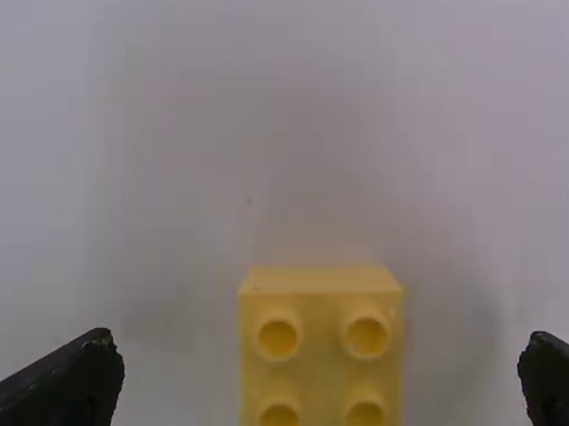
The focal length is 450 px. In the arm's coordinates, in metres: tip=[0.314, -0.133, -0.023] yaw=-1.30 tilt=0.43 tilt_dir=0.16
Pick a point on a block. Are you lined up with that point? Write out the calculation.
Block: at (321, 329)
Going straight down, the gripper lands at: (319, 356)
Offset right in the picture ~ 0.000 m
Offset up in the picture ~ 0.009 m
Picture right, in the arm's axes = (cos(yaw), sin(yaw)) = (cos(-1.30), sin(-1.30)) = (0.267, -0.964)
Picture up, in the arm's axes = (-sin(yaw), cos(yaw)) = (0.964, 0.267)
Move = offset right * picture right + offset up * picture up = 0.000 * (0.267, -0.964) + 0.009 * (0.964, 0.267) = (0.009, 0.002) m
New position = tip + move = (0.314, -0.133) + (0.009, 0.002) = (0.323, -0.131) m
Distance to move = sqrt(0.009**2 + 0.002**2) = 0.009 m
Lined up (within 0.02 m)? 0.009 < 0.02, so yes
